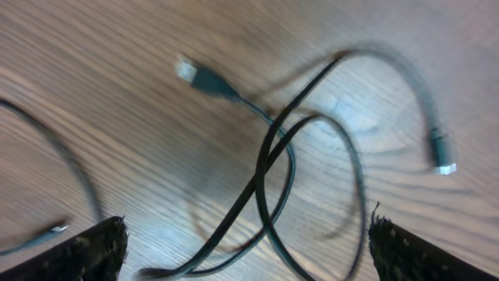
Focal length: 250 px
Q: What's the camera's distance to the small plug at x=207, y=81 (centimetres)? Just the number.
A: 19.1
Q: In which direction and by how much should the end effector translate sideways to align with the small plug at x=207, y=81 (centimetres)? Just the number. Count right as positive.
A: -3.2
